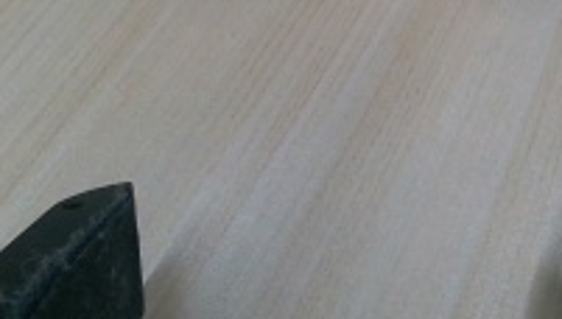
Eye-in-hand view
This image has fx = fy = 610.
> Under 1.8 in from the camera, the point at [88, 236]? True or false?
False
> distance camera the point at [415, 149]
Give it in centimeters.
Approx. 11.7 cm
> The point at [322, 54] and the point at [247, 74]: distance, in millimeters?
Approx. 17 mm
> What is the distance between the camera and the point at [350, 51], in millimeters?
Approx. 130 mm
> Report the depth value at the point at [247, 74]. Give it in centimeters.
Approx. 12.8 cm
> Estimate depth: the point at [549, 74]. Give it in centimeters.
Approx. 12.5 cm
